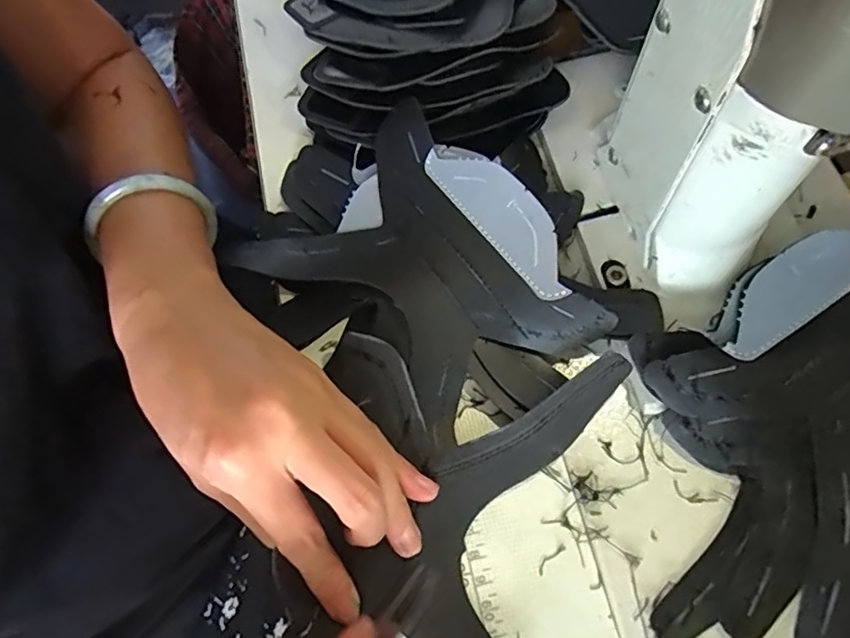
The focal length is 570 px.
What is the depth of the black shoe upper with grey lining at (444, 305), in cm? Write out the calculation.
Edges: (394, 107), (594, 341)
True size ≈ 14.2 cm
Size in pixels = √((594 − 394)² + (341 − 107)²) = 308 px
Distance = focal length × true size / size in pixels = 570 × 14.2 / 308 = 26.3 cm
